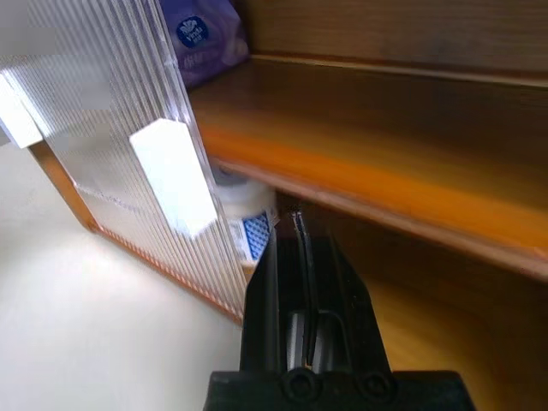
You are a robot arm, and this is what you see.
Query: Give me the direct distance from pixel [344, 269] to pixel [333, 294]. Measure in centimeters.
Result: They're about 0.8 cm apart.
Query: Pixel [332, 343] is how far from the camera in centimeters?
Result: The depth is 7.0 cm.
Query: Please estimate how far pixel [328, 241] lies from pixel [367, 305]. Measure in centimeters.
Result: Straight line: 2.0 cm.
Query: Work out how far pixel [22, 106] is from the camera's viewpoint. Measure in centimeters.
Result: Around 31.3 cm.
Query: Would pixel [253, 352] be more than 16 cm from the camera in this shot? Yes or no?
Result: no
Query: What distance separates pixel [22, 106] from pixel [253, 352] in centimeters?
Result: I get 35.8 cm.
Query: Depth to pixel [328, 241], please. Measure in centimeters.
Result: Roughly 8.7 cm from the viewpoint.
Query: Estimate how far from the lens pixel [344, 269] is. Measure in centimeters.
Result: About 8.0 cm.
